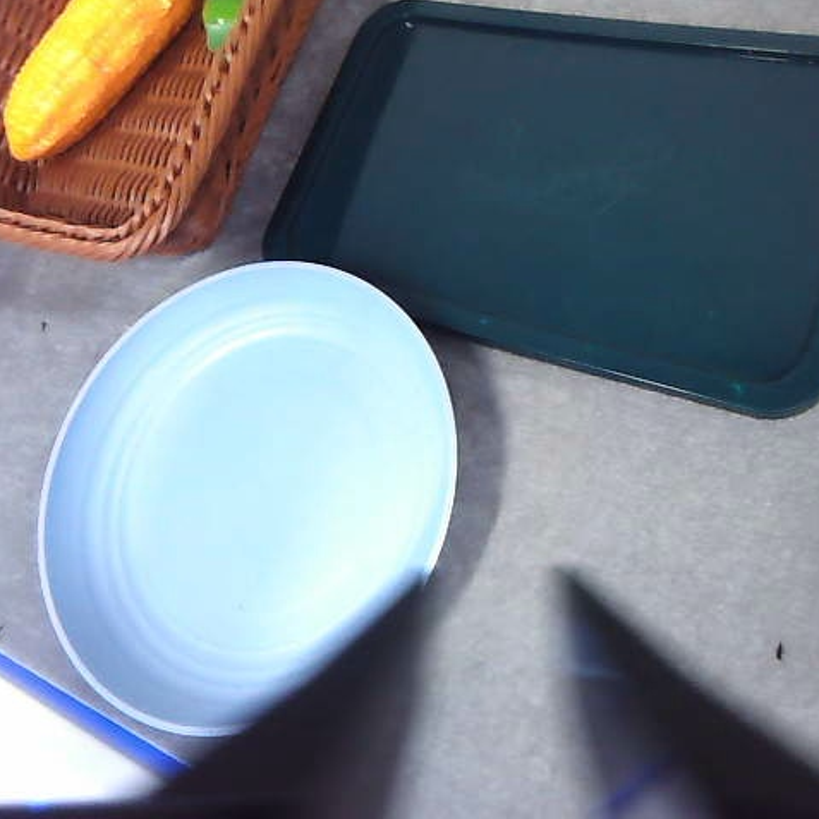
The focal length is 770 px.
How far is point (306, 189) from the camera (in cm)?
38.4
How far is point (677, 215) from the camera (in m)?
0.317
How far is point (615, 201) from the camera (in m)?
0.327
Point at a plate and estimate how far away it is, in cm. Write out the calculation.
Position in the image: (248, 493)
Opposite edges: (57, 636), (421, 333)
Span in the image = √((421 − 57)² + (636 − 333)²) = 474 px
True span ≈ 19.7 cm
Depth = focal length × true span / span in the image = 770 × 19.7 / 474 = 32.0 cm
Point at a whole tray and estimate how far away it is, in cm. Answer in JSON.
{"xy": [617, 191], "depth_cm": 32.8}
